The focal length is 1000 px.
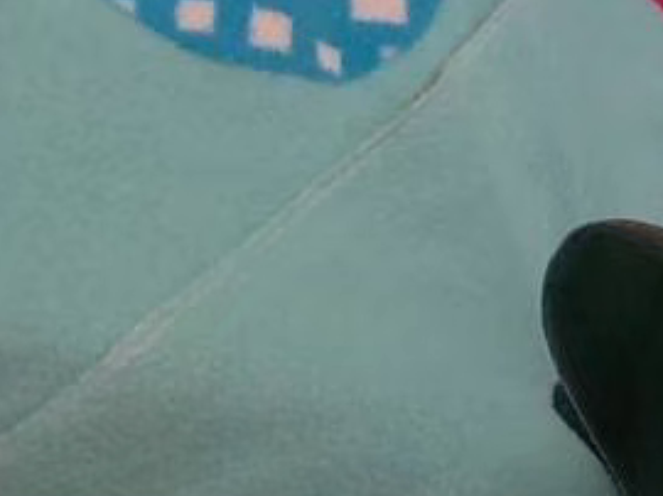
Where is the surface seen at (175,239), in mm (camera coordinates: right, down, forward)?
(-38, -2, 239)

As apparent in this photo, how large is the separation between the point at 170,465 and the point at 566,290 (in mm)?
142

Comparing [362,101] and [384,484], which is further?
[362,101]

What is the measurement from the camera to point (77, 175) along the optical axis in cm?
23.6

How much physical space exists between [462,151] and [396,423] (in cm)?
8.5

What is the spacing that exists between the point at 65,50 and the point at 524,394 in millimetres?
145

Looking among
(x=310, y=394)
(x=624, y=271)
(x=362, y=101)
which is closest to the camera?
(x=624, y=271)

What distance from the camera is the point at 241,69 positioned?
27.2cm

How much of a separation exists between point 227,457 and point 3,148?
0.090m

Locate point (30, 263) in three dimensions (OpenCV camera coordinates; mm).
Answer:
(-68, 4, 222)

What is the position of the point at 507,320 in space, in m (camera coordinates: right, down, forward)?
(0.044, 0.018, 0.267)

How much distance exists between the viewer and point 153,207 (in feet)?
0.791

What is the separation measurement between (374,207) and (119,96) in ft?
0.239

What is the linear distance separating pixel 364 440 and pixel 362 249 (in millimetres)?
49

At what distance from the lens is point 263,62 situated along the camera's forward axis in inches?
10.85

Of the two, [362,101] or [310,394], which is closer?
[310,394]

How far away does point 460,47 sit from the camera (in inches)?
12.17

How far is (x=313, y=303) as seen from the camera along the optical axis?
0.807 feet

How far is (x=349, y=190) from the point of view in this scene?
266mm

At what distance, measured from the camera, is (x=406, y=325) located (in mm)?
254

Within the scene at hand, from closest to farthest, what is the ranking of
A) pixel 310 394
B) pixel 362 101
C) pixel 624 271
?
pixel 624 271, pixel 310 394, pixel 362 101

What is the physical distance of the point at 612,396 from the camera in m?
0.098
